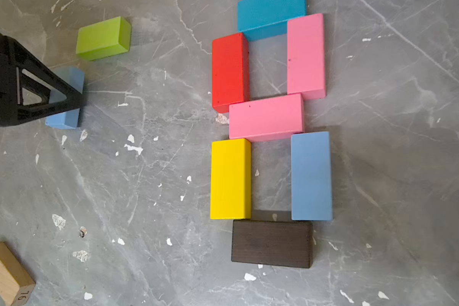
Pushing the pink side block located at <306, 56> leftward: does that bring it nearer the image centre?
Yes.

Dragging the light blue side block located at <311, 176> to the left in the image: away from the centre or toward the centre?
Toward the centre.

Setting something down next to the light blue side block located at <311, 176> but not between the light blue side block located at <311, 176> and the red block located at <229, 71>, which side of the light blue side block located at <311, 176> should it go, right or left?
Right.

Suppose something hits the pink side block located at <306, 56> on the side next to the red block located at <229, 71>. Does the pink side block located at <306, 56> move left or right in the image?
Right.

